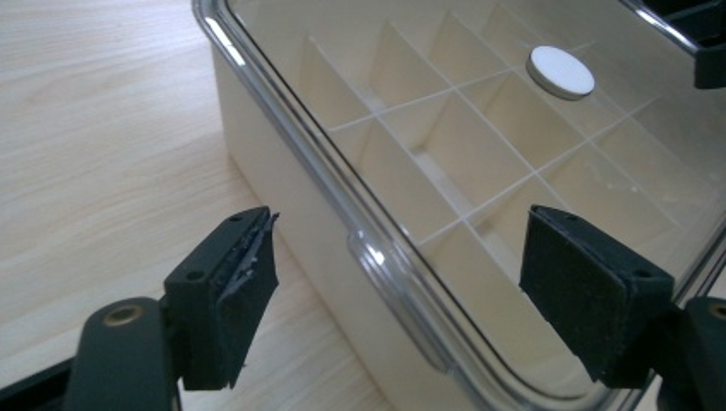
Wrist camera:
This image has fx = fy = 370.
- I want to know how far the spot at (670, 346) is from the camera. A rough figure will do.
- 63mm
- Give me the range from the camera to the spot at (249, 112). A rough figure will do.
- 145mm
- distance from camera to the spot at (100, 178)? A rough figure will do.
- 175mm
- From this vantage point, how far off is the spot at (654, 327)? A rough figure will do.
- 67mm
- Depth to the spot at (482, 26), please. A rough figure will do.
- 292mm
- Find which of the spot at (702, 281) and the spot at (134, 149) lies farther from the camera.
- the spot at (134, 149)
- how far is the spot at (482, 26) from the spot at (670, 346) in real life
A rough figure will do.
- 285mm
